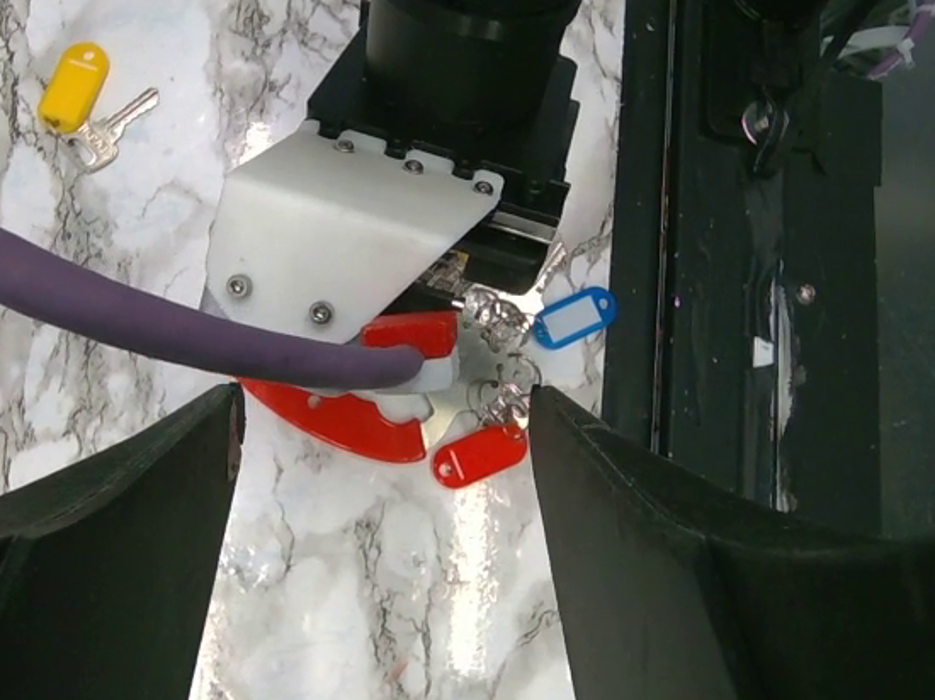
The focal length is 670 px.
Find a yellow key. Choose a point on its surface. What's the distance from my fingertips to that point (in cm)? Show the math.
Where the fingertips would meet: at (384, 401), depth ≈ 14.9 cm
Yellow key: at (80, 72), depth ≈ 32.1 cm
Forward = object depth - fingertip depth = 32.1 - 14.9 = 17.2 cm
Right of the fingertips ≈ -15.5 cm
Down from the fingertips ≈ -13.8 cm
Straight-line distance = √(forward² + right² + down²) = √(17.2² + (-15.5)² + (-13.8)²) = 27.0 cm
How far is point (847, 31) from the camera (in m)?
0.379
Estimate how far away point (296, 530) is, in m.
0.309
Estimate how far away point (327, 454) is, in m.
0.316
